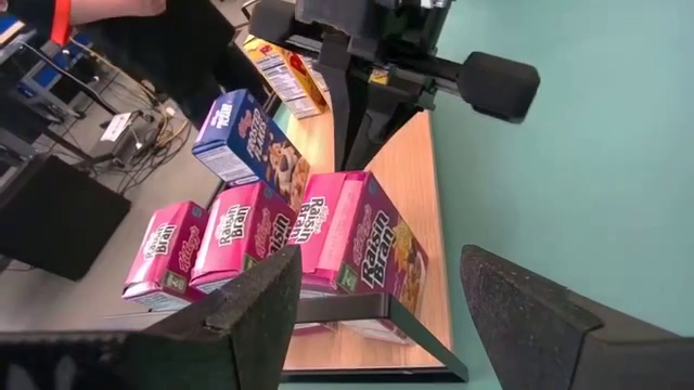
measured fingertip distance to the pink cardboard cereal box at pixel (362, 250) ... 82 mm
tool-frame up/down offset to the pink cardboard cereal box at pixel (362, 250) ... 36 mm down
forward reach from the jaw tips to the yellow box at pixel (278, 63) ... 347 mm
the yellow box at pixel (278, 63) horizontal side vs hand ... Left
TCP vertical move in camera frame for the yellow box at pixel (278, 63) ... Up
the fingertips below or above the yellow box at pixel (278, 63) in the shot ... Below
